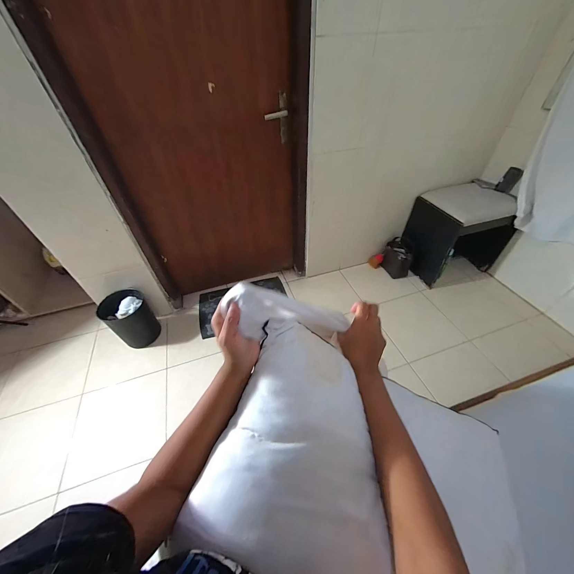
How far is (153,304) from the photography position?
1490 mm

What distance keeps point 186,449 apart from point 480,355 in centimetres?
154.9

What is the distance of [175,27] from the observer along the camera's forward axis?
88.5 centimetres

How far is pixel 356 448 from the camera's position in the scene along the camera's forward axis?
34.4 cm

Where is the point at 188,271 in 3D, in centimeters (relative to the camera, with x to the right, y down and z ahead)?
(-61.1, -9.8, 153.2)

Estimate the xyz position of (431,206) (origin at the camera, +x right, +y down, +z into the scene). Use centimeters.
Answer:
(86.0, -47.6, 146.1)

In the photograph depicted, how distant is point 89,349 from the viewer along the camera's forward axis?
1.415m

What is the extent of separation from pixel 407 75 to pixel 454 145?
504 mm

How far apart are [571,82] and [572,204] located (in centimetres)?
57.5

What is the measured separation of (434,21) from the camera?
1089 mm

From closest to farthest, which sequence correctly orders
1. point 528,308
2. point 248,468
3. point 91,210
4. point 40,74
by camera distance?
point 248,468 < point 40,74 < point 91,210 < point 528,308

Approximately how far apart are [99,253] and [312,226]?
1.131 meters

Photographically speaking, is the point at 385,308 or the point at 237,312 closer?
the point at 237,312

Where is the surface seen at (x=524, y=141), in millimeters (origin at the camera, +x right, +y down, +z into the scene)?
(1312, -803, 1361)

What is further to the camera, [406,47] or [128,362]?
[128,362]

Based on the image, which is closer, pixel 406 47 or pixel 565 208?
pixel 406 47

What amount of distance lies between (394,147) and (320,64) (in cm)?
63.3

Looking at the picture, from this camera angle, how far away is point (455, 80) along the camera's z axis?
1.250 meters

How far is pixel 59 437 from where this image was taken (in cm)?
120.3

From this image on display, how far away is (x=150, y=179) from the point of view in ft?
3.803

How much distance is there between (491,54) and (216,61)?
129.5 centimetres

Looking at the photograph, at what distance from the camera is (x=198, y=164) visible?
1.197m

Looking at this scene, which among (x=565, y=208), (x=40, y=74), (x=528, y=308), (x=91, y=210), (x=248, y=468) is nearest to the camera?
(x=248, y=468)
